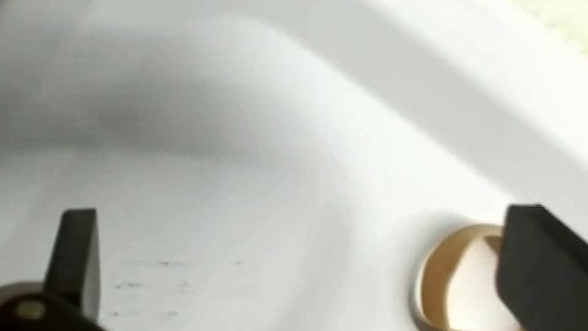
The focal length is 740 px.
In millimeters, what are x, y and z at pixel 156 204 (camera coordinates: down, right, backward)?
(12, -41, -218)

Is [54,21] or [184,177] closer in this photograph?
[54,21]

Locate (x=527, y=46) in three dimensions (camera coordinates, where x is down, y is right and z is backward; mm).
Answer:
(-33, 64, -220)

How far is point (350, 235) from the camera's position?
0.23 metres

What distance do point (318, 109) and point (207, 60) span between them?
36 mm

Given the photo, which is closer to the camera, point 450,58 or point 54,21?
point 54,21

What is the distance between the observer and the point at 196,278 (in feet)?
0.74

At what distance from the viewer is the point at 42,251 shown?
0.710 ft

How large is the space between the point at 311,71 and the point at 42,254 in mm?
97

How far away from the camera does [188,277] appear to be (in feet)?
0.74

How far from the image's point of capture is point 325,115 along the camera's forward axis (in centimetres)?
21.8

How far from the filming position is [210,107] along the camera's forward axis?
21.1 centimetres

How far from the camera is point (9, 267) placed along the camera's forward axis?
0.22m

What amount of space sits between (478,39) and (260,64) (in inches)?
2.40

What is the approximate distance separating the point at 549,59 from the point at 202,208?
107 millimetres

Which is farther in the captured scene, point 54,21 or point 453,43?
point 453,43

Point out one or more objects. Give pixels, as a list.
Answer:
- round band [440,278]

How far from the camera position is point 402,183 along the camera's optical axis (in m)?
0.23
